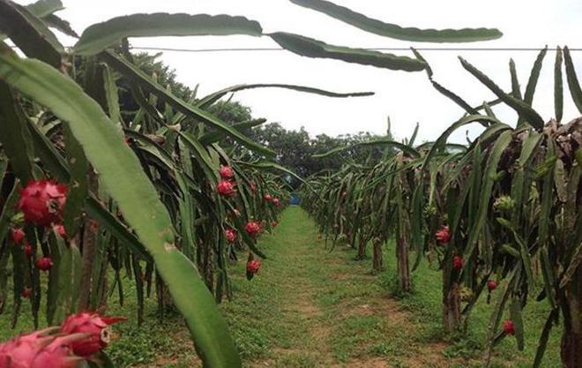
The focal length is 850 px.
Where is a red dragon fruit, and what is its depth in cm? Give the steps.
Position in the image: (90, 330)
Edge pixels: (62, 332), (124, 319)
Size in the image = sqrt((124 - 62)**2 + (332 - 319)**2) = 63 px
Real size ~ 11.0 cm
Distance = focal length * real size / size in the image = 850 * 11.0 / 63 = 148.4 cm
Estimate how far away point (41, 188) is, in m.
1.721
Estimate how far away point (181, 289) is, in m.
1.509
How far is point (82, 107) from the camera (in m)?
1.607
